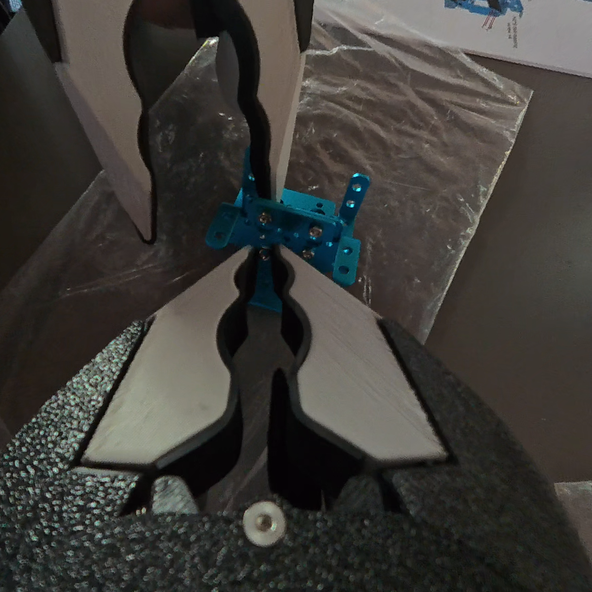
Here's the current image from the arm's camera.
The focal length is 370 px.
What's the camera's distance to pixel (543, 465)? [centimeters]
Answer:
17.8 cm
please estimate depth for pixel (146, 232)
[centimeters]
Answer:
14.0 cm
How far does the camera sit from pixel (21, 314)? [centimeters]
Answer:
15.1 cm
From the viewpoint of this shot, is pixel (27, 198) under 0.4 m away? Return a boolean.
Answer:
True
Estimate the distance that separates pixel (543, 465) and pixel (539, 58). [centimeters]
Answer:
23.5 cm
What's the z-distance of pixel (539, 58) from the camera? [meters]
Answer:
0.238 m
